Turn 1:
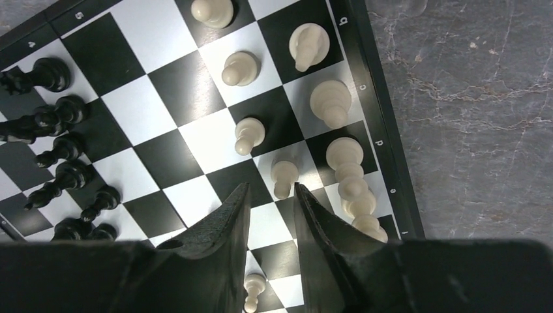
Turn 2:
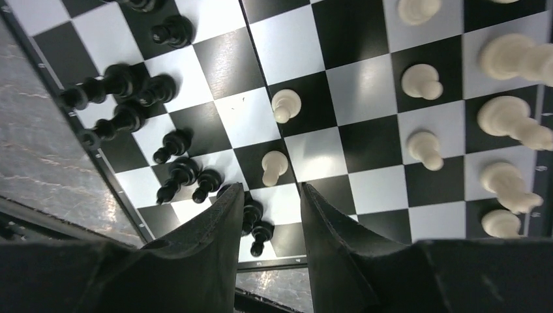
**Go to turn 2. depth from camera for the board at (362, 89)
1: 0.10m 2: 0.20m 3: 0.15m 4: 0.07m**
3

